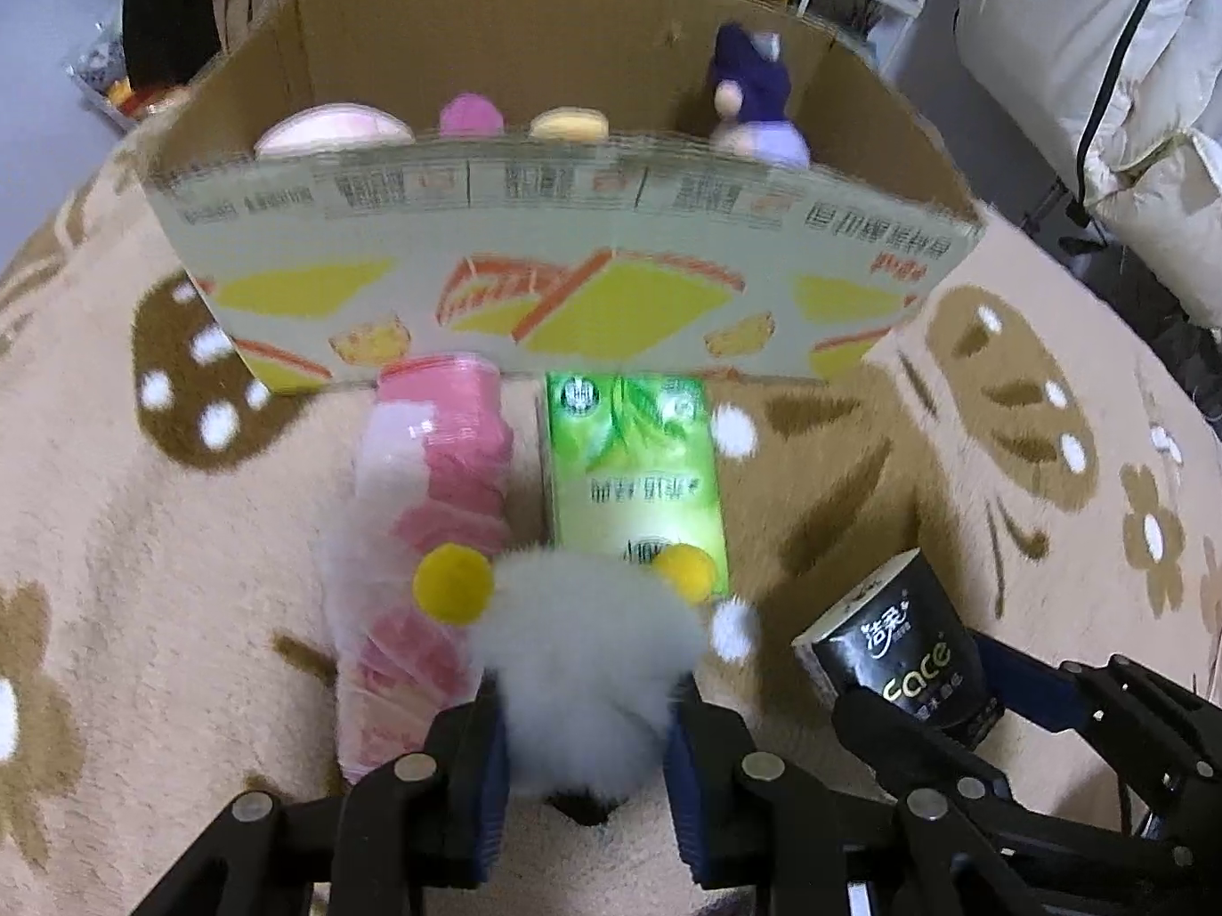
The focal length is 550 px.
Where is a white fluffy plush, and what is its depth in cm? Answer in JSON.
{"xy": [587, 642], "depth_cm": 9.9}
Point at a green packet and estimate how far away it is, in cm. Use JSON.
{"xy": [627, 449], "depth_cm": 16.1}
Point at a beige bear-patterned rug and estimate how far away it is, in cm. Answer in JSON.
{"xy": [192, 514], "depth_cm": 16.1}
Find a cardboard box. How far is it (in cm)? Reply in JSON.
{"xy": [632, 252], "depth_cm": 13.4}
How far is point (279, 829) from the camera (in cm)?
6.1
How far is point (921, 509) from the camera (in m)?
0.209
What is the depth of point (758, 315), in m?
0.167
